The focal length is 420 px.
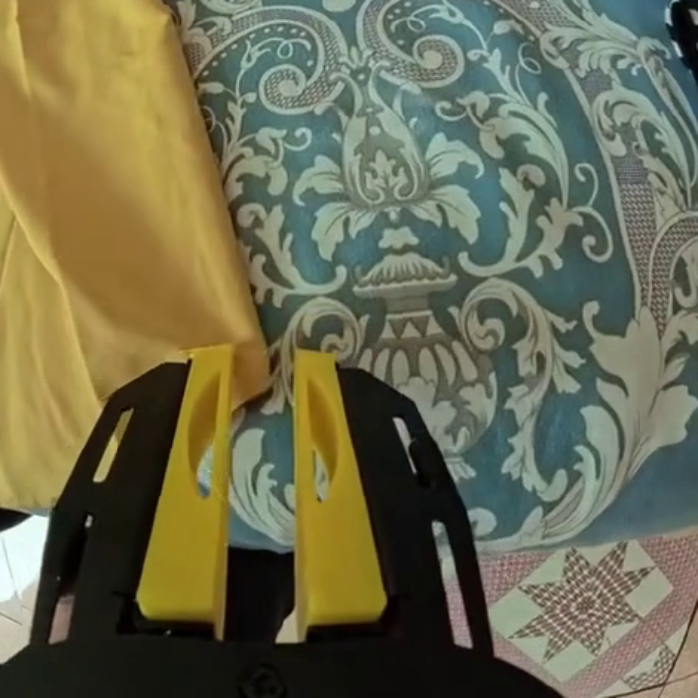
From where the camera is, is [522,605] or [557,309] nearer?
[557,309]

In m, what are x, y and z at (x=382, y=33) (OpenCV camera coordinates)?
(0.024, -0.160, 0.181)

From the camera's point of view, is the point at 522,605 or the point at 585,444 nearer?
the point at 585,444

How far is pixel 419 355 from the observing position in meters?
0.180

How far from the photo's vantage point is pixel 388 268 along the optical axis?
18.3cm

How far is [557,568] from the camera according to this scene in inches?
26.27

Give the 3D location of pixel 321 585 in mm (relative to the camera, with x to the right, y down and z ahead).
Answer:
(-3, 38, 61)

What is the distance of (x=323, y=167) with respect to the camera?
18.7cm

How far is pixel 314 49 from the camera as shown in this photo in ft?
0.612

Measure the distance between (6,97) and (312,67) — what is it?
0.710 feet

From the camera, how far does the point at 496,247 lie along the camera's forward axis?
0.576ft

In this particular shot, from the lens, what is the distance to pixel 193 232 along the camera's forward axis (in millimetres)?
191

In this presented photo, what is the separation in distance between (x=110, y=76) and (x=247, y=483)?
25.2 centimetres

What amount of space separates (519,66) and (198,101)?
0.168 metres

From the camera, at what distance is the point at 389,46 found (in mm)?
180

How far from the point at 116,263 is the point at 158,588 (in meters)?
0.187

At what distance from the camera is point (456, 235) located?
0.585 feet

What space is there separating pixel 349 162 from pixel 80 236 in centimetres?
14.9

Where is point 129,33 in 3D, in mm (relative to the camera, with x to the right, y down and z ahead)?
(-125, -201, 192)

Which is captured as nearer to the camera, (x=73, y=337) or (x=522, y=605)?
(x=73, y=337)

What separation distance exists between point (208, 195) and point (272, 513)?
0.521 feet
